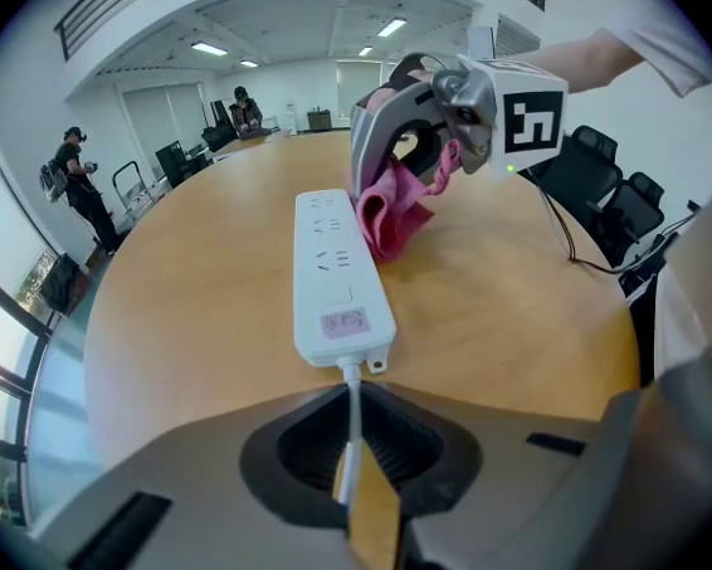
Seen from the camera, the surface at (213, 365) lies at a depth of 4.6 inches.
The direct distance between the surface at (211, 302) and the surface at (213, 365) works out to 2.3 inches.
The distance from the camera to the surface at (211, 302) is 5.8 inches.
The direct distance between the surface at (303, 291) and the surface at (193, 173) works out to 171.9 inches.
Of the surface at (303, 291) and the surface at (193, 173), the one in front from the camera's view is the surface at (303, 291).
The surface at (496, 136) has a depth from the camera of 4.8 inches.
